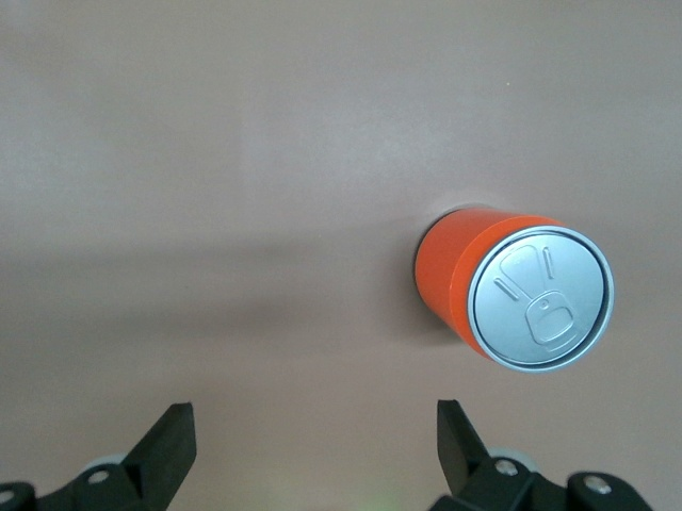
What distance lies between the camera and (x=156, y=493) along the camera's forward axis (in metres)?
0.119

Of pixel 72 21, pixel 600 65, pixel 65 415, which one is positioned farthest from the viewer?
pixel 65 415

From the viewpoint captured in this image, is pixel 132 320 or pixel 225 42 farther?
pixel 132 320

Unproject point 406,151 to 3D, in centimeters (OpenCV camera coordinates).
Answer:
(9.3, -15.6, 61.0)

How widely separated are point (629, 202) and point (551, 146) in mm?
160

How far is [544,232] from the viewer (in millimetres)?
436

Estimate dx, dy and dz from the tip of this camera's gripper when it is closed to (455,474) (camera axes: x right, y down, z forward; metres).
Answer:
(0.045, 0.006, -0.040)

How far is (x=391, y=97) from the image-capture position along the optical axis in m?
0.596

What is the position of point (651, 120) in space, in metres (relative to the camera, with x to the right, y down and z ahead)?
(0.471, -0.209, 0.624)

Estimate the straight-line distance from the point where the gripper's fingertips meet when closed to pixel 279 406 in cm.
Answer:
54.3

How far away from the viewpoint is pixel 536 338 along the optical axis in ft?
1.491

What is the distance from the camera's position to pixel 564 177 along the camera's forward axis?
63.1 cm

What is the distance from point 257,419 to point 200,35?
1.918 feet

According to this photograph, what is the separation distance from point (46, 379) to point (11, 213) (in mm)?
259

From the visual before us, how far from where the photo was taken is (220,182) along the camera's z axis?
602 millimetres

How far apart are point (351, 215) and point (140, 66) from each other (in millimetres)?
362

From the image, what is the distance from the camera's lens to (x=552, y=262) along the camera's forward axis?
441 mm

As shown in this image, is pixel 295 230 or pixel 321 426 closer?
pixel 295 230

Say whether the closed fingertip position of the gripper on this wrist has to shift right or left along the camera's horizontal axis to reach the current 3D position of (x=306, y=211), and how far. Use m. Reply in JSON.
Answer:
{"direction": "left", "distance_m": 0.045}

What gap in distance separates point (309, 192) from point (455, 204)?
0.222 meters

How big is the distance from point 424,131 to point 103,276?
0.525 metres

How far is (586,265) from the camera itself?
445 millimetres

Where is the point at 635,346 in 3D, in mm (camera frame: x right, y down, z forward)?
(491, 151, 687)

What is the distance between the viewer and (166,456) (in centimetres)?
12.7

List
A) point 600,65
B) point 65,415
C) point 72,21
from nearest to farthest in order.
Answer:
point 72,21 < point 600,65 < point 65,415

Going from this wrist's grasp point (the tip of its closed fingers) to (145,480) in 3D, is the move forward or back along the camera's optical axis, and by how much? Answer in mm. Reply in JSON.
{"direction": "back", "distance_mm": 48}
